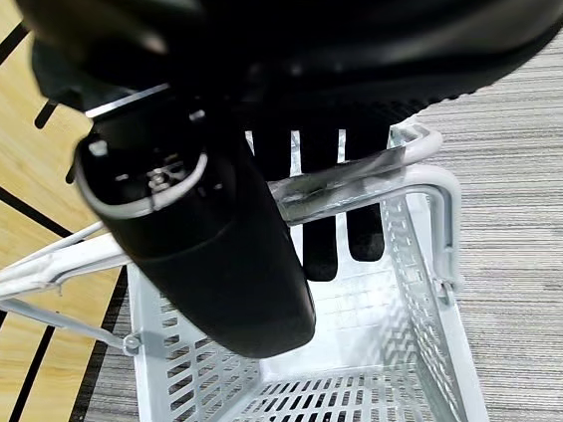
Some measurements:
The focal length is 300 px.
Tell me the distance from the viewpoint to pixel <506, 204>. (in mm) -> Roughly 671 millimetres.
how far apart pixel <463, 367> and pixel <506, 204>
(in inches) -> It's about 25.5 inches.
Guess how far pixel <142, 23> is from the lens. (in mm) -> The depth is 49 millimetres.
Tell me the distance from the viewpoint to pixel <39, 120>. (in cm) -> 51.1 centimetres, roughly.
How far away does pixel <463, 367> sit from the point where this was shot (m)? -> Roughly 0.178 metres from the viewpoint.
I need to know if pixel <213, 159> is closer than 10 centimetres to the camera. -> Yep.
